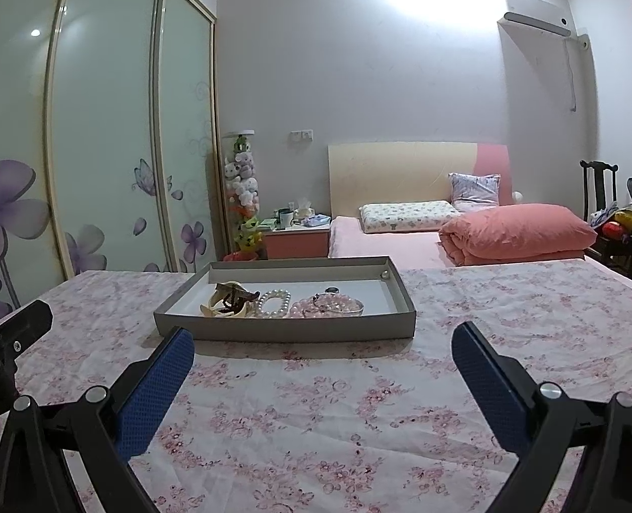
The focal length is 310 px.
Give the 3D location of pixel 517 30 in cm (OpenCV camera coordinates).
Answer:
(178.8, -197.3, 175.3)

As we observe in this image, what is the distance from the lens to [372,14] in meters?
1.893

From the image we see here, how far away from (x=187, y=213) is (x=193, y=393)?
1798 mm

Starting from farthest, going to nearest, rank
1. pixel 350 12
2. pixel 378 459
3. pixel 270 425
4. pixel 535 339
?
pixel 350 12, pixel 535 339, pixel 270 425, pixel 378 459

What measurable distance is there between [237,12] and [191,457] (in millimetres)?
2876

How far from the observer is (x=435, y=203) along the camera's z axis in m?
2.113

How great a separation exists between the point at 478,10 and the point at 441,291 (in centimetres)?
278.0

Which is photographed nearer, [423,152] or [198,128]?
[198,128]

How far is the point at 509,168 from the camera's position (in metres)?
2.068

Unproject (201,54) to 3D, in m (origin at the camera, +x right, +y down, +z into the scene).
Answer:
(-0.886, -1.521, 1.884)

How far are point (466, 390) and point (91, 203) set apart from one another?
1375 millimetres

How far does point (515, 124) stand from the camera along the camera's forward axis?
6.665 ft

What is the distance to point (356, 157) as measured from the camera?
220.5 centimetres

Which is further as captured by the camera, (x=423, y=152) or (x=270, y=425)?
(x=423, y=152)

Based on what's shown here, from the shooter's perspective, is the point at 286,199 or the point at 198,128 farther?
the point at 286,199

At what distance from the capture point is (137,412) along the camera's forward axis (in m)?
0.067

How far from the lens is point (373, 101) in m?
2.121

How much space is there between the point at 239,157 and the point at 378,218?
42.56 inches

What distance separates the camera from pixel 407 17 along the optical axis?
1871mm

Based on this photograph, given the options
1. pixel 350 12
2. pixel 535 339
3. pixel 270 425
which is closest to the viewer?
pixel 270 425

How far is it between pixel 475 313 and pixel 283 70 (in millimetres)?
2353

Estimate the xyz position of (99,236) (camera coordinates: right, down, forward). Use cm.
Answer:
(-92.7, -7.1, 109.2)

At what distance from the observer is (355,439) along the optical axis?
21.1 centimetres
